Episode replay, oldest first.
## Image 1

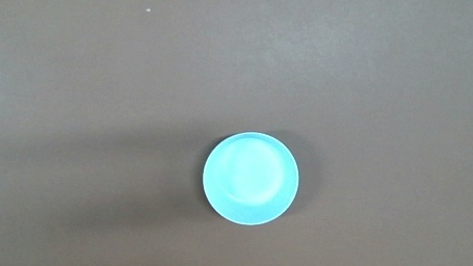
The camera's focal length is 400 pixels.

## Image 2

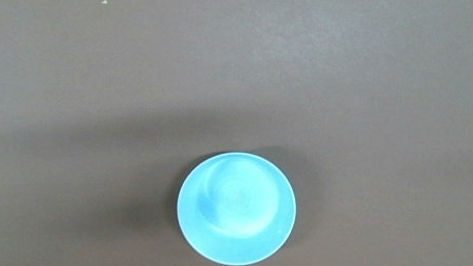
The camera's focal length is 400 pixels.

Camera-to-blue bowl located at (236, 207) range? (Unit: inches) ~17.7 in
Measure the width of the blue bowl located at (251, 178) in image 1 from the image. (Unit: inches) ~5.0 in
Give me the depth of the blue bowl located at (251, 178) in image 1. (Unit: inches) ~21.6 in
